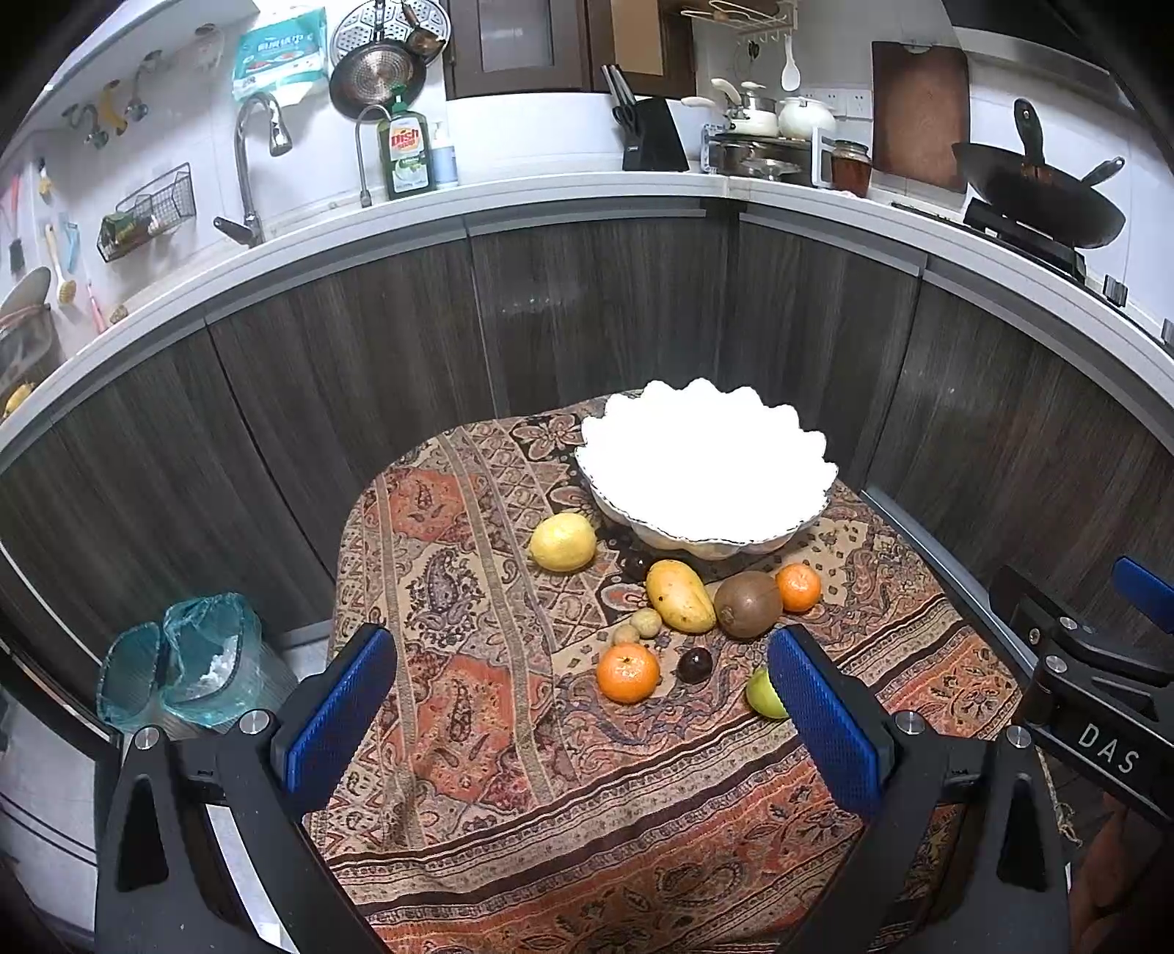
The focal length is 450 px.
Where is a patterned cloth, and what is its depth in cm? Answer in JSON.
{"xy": [507, 809], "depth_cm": 26.4}
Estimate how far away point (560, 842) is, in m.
0.245
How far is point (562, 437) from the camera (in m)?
0.607
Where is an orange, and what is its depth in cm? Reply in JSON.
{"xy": [625, 674], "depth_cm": 31.6}
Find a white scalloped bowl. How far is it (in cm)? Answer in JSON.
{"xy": [715, 475], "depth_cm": 52.7}
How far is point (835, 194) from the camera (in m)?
0.419
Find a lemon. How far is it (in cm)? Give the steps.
Position in the image: (560, 544)
Edge pixels: (530, 554), (594, 532)
Size in pixels = sqrt((594 - 530)**2 + (554 - 532)**2) = 68 px
Actual size ~ 6.3 cm
Depth = focal length * actual size / size in pixels = 450 * 6.3 / 68 = 41.7 cm
